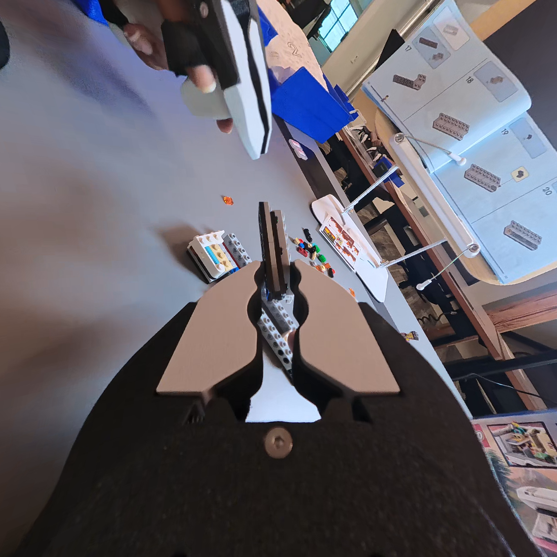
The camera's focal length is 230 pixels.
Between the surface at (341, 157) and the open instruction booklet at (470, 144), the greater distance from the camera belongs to the surface at (341, 157).
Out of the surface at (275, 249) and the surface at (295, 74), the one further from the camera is the surface at (295, 74).
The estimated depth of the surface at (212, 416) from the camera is 6 cm.
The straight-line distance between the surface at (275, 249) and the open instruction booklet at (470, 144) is 36 cm.
